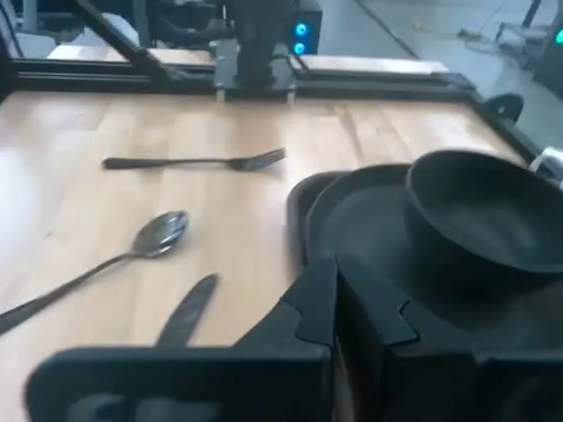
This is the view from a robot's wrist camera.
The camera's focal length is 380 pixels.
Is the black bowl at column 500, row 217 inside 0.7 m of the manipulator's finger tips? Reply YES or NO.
YES

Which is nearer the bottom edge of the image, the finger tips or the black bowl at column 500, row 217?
the finger tips

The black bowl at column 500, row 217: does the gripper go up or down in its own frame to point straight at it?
down

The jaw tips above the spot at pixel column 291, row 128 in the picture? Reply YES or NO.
NO

